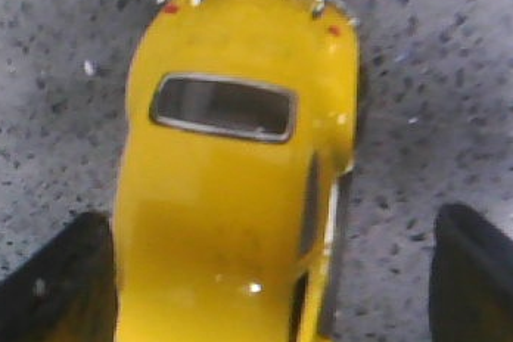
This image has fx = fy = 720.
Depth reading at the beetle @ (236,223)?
Around 0.118 m
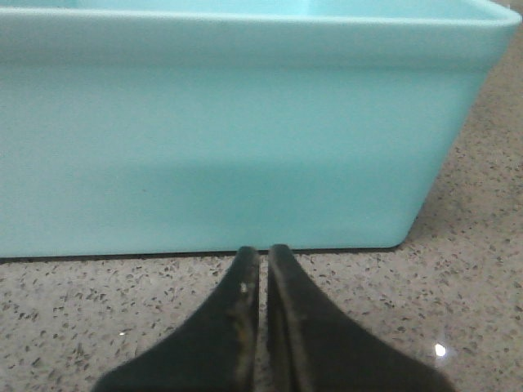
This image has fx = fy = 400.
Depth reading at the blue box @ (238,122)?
Around 0.134 m
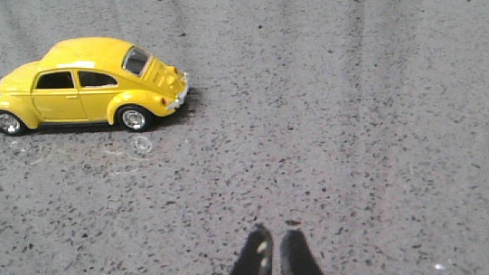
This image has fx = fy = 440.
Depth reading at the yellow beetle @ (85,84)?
Around 0.230 m
